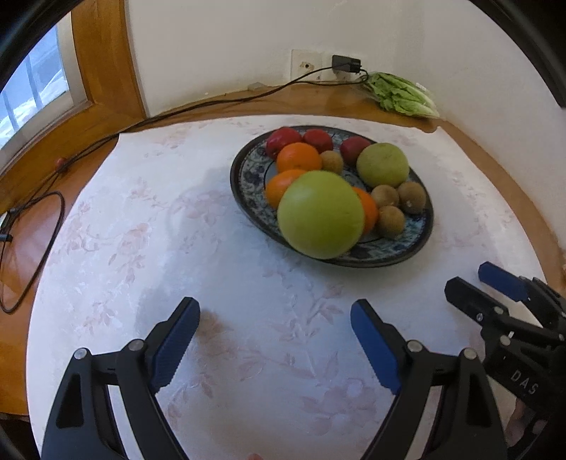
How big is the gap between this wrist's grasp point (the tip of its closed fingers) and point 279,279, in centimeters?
1.3

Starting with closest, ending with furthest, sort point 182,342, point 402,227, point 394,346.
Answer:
point 394,346, point 182,342, point 402,227

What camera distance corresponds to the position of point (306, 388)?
0.095 m

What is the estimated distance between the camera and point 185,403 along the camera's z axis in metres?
0.087

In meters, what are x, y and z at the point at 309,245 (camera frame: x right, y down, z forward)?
(0.016, 0.001, 0.101)

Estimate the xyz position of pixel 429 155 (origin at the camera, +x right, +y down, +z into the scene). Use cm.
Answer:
(22.7, -12.7, 23.9)

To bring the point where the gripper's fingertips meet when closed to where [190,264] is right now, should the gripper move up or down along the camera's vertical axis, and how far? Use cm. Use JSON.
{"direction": "up", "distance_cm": 2.1}

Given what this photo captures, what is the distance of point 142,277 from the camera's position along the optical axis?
12.9 cm

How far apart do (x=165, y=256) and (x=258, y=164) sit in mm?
112

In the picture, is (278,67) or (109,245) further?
(278,67)

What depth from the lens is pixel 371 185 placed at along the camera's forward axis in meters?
0.166

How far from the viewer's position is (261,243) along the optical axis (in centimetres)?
14.7

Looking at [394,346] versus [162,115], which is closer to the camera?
[394,346]

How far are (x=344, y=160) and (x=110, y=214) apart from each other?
231mm

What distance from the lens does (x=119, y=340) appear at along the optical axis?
0.103 meters

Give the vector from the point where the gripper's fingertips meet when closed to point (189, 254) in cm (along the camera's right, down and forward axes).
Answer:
(-5.8, -2.7, 1.1)

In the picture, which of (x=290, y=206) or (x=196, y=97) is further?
(x=196, y=97)

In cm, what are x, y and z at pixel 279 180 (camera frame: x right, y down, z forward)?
(0.4, -4.1, 13.9)

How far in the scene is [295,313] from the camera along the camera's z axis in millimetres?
121

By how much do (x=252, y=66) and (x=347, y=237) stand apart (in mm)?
462

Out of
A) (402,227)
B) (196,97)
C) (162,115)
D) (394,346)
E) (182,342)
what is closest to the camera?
(394,346)

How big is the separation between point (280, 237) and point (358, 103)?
0.404 meters

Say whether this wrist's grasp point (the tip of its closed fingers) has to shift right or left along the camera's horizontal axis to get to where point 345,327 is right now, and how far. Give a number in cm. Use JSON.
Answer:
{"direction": "right", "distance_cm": 4.2}

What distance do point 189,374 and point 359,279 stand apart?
0.119 metres

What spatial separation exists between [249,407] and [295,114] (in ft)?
1.165

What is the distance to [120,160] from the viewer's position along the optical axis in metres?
0.223

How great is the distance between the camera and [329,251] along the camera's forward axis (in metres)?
0.102
